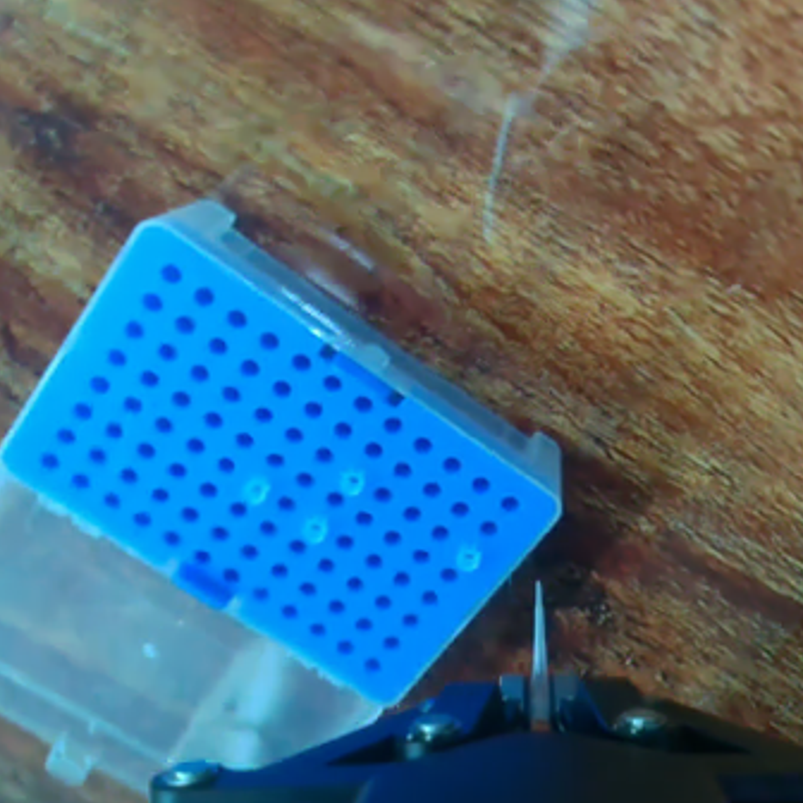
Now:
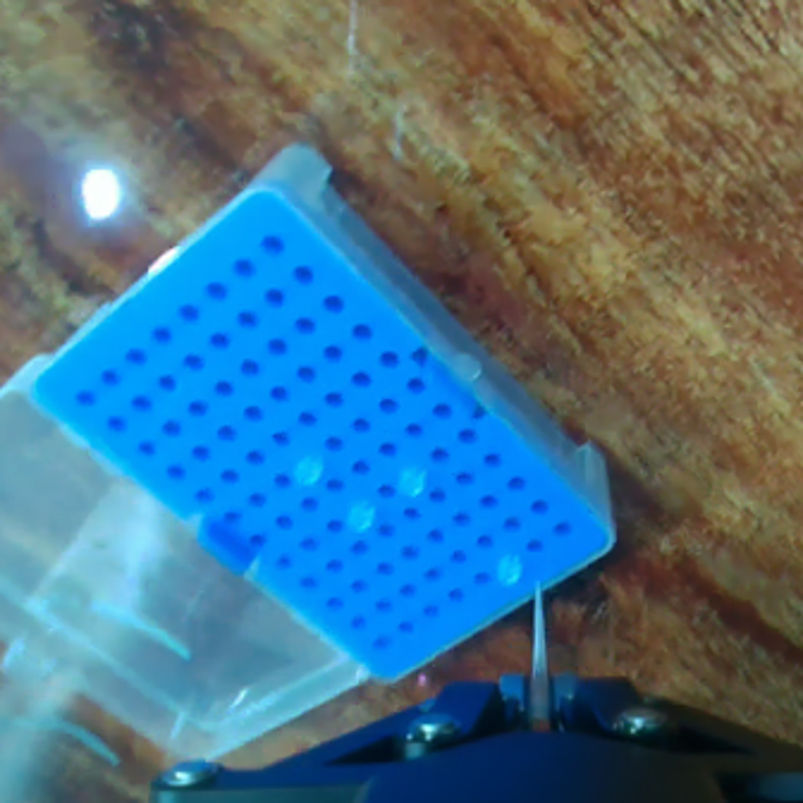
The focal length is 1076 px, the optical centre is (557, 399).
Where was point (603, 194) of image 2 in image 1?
[479, 180]
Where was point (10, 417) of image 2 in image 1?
[8, 507]
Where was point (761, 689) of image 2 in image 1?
[792, 670]
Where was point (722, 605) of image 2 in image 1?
[722, 581]
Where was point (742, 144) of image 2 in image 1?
[588, 101]
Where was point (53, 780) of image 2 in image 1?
out of view
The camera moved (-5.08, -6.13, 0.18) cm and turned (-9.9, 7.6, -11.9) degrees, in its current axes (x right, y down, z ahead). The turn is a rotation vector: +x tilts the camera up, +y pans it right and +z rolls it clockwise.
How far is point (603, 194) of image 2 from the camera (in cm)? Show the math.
In image 1: (479, 180)
Lens distortion: small
Corrected for the turn = (479, 180) rotated by (9.9, -7.6, 11.9) degrees = (397, -55)
Disparity in y = -55 - 194 = -249 px
Pixels from centre = -55 - 399 = -454 px
Depth = (focal length · move down - pixels from centre · move ahead) / disparity = (1076 · (-6.13) - (-454) · 0.18) / (-249) = (-6595.88 - (-81.72)) / (-249) = -6514.16 / (-249) = 26.2 cm
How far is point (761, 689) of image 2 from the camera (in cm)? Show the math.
In image 1: (792, 670)
Lens distortion: small
Corrected for the turn = (792, 670) rotated by (9.9, -7.6, 11.9) degrees = (603, 503)
Disparity in y = 503 - 689 = -186 px
Pixels from centre = 503 - 399 = 104 px
Depth = (focal length · move down - pixels from centre · move ahead) / disparity = (1076 · (-6.13) - 104 · 0.18) / (-186) = (-6595.88 - 18.72) / (-186) = -6614.6 / (-186) = 35.6 cm
